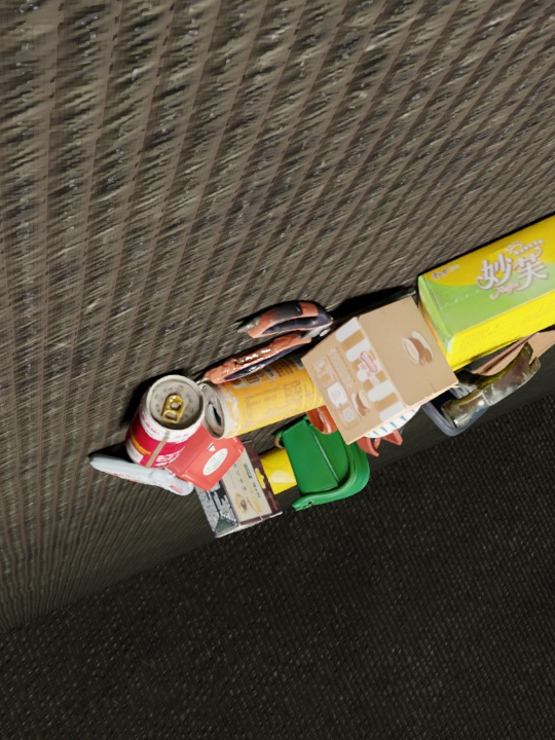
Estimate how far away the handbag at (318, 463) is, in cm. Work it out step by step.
Opposite edges: (305, 417), (326, 503)
True span ≈ 12.6 cm
Span in pixels = √((326 − 305)² + (503 − 417)²) = 89 px
Focal length ≈ 940 px
Depth = focal length × true span / span in pixels = 940 × 12.6 / 89 = 133.1 cm
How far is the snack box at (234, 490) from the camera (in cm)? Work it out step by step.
Opposite edges: (245, 443), (276, 516)
True span ≈ 10.5 cm
Span in pixels = √((276 − 245)² + (516 − 443)²) = 79 px
Depth = focal length × true span / span in pixels = 940 × 10.5 / 79 = 124.9 cm
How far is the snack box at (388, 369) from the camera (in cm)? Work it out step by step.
Opposite edges: (319, 395), (435, 334)
True span ≈ 11.9 cm
Span in pixels = √((435 − 319)² + (395 − 334)²) = 131 px
Depth = focal length × true span / span in pixels = 940 × 11.9 / 131 = 85.4 cm
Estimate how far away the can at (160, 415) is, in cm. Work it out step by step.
Opposite edges: (180, 375), (143, 464)
True span ≈ 8.6 cm
Span in pixels = √((180 − 143)² + (464 − 375)²) = 96 px
Depth = focal length × true span / span in pixels = 940 × 8.6 / 96 = 84.2 cm
